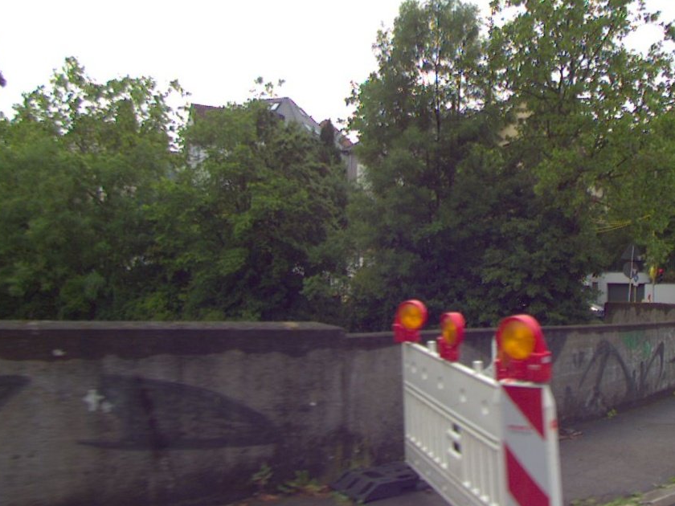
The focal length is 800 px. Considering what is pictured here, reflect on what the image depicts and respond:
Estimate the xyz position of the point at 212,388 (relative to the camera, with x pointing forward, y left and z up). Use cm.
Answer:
(528, 81, -86)

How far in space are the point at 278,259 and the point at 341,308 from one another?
3.67 metres

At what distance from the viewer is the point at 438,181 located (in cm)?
3143

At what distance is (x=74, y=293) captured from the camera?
141 feet

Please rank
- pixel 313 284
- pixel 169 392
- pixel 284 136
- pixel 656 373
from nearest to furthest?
pixel 169 392 → pixel 656 373 → pixel 313 284 → pixel 284 136

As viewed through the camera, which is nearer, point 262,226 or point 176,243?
point 176,243

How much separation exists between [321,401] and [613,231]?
48.1 metres

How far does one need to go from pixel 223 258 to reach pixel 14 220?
1964 centimetres

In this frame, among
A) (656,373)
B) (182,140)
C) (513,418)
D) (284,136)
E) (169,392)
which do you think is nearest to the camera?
(169,392)

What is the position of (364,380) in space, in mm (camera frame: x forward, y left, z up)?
(6022, -208, -932)

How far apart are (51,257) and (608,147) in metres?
31.0

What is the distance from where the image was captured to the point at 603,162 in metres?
27.7

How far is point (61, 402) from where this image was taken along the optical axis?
192 inches

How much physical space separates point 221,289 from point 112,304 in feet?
23.4

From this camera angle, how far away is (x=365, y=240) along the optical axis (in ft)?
105

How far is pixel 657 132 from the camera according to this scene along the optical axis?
24678mm

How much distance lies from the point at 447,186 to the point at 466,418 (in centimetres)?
2437

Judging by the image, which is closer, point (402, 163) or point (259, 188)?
point (402, 163)

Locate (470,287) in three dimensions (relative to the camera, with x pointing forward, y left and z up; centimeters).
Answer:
(3106, -525, -128)

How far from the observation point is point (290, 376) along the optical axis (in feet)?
18.4

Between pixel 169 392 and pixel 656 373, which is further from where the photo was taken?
pixel 656 373

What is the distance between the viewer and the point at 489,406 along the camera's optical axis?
7.02 meters

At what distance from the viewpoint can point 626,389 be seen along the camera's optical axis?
914cm
